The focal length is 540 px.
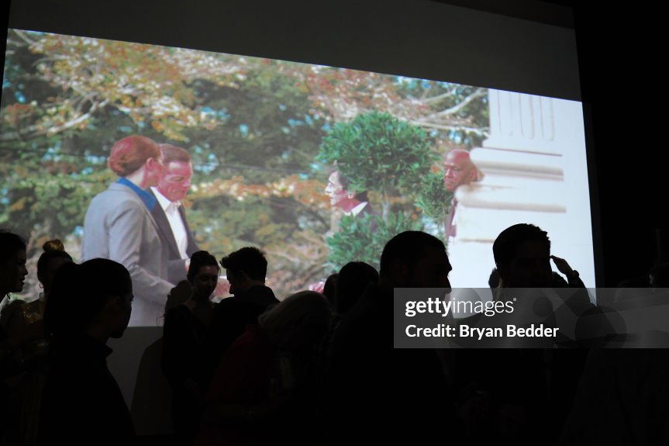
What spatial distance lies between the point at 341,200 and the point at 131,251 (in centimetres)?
184

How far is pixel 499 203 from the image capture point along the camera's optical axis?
5.10 metres

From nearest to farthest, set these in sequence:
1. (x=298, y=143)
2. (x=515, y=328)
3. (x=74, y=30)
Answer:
1. (x=515, y=328)
2. (x=74, y=30)
3. (x=298, y=143)

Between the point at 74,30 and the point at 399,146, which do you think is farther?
the point at 399,146

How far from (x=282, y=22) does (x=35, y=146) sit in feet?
7.02

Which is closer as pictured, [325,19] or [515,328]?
[515,328]

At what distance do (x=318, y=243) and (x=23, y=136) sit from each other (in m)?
2.43

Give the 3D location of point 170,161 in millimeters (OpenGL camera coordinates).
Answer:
(-1309, 490, -4308)

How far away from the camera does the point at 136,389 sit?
12.6ft

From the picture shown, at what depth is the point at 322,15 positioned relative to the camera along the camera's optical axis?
4.48m

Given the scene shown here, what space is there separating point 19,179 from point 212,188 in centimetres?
140

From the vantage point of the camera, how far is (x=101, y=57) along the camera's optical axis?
163 inches

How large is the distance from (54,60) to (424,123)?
317 centimetres

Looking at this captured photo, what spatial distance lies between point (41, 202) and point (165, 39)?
155cm

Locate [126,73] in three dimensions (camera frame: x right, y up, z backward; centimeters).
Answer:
(-163, 117, -422)

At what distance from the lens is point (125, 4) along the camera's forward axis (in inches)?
159

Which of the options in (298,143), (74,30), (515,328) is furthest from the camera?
(298,143)

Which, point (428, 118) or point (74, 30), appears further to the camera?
point (428, 118)

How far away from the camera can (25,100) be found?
3941mm

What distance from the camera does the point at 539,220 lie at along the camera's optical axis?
5.16 meters

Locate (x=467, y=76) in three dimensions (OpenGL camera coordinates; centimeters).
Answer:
(121, 134, -504)

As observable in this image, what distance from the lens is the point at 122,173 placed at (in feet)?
13.6

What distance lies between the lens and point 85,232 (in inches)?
156
